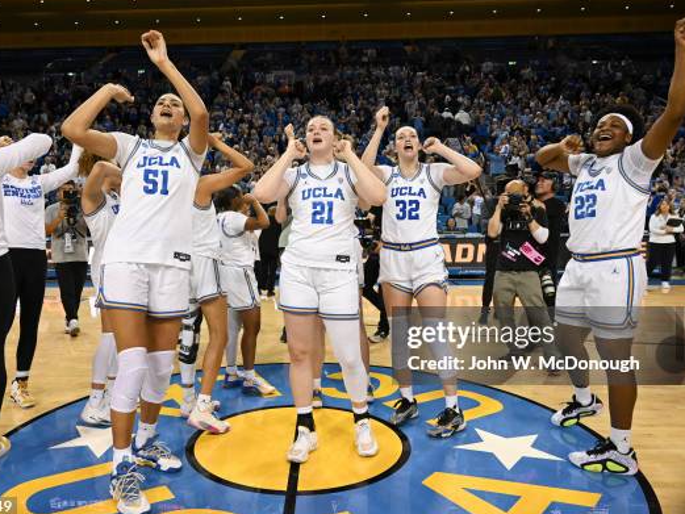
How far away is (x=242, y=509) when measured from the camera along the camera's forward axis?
3217 millimetres

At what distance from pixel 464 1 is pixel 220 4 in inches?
387

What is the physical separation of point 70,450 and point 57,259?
10.5 ft

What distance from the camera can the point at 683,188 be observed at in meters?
14.8

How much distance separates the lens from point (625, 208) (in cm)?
365

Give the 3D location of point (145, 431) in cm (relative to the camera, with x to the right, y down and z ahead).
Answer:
(-132, 117, 372)

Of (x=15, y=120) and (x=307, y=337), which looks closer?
(x=307, y=337)

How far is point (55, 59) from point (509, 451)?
2806 cm

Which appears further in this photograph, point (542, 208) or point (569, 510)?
point (542, 208)

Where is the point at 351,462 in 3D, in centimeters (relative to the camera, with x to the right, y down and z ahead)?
(6, 138, 382)

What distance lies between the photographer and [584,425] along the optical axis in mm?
4489

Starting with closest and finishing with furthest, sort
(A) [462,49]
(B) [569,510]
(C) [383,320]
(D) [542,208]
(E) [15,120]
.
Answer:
(B) [569,510], (D) [542,208], (C) [383,320], (E) [15,120], (A) [462,49]

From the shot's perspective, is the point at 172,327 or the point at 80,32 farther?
the point at 80,32

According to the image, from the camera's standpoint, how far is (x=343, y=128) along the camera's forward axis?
19091 mm

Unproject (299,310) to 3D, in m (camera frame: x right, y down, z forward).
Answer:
(-0.29, 0.36, 3.77)

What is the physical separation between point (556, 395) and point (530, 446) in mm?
1246

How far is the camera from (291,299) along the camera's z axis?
12.4 feet

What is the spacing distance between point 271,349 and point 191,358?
7.45ft

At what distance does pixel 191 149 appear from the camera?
336 cm

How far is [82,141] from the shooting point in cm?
306

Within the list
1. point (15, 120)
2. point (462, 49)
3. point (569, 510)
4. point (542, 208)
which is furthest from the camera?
point (462, 49)

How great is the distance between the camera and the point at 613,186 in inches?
145

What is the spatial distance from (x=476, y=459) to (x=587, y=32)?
2567 centimetres
